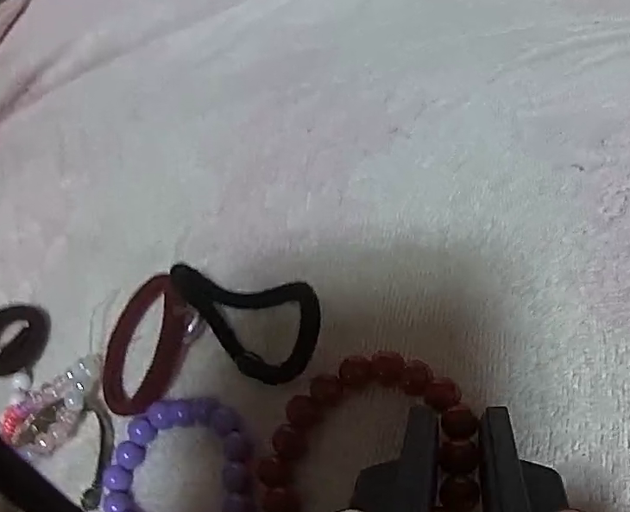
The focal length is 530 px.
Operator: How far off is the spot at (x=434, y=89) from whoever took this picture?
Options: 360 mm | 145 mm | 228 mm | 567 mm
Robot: 228 mm
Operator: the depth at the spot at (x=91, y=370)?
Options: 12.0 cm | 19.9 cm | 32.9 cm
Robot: 19.9 cm
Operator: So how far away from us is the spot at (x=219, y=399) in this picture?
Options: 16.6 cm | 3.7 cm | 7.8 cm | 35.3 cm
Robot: 16.6 cm
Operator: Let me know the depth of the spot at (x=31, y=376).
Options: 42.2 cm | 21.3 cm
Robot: 21.3 cm
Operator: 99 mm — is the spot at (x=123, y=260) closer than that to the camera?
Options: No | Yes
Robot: No
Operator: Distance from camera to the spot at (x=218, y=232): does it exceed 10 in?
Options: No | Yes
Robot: No
